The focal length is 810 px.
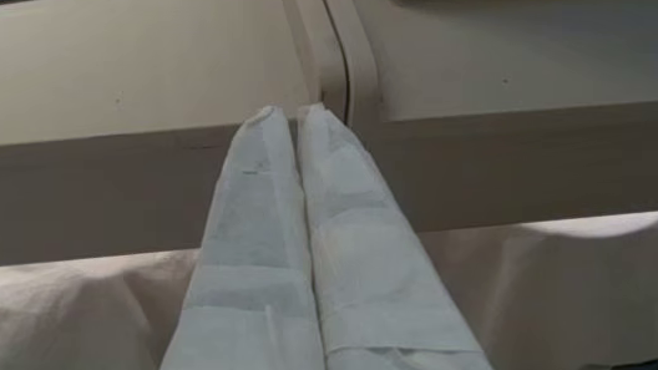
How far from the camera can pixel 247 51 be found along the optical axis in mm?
461

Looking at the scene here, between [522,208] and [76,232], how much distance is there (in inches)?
10.50

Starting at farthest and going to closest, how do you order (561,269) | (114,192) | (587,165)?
1. (561,269)
2. (587,165)
3. (114,192)

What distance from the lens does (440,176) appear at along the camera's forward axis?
1.551ft

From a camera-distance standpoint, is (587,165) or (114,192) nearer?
(114,192)

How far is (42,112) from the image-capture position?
16.23 inches

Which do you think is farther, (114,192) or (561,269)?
(561,269)

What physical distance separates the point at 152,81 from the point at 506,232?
412 millimetres

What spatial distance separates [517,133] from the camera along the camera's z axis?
458mm

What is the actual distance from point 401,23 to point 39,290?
1.314 ft

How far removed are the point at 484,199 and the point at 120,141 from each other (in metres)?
0.219

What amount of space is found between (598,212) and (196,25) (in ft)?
0.901

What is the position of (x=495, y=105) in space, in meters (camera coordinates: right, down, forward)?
(0.086, -0.043, 0.449)

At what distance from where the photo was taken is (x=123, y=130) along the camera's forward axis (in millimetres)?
407

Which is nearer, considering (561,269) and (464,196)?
(464,196)

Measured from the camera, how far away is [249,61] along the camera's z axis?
0.455 metres

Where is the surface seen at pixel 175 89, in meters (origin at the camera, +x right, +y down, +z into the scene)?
(-0.085, -0.052, 0.433)

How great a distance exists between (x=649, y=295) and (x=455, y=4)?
1.401 ft

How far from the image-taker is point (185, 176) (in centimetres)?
43.2

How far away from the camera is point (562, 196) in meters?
0.509

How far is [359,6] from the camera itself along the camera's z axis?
0.505 meters

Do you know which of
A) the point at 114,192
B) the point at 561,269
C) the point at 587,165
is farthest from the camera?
the point at 561,269

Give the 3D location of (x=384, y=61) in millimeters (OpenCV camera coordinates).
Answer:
(29, -70, 468)
